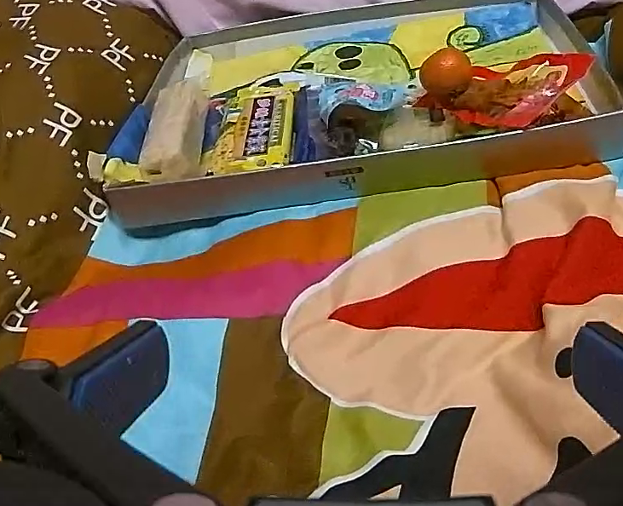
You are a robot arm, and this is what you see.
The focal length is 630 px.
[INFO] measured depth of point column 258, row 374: 33.1 centimeters
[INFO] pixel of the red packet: column 524, row 92
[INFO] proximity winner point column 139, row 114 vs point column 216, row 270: Point column 216, row 270
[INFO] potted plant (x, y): No potted plant in view
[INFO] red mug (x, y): Not visible
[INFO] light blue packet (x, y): column 354, row 99
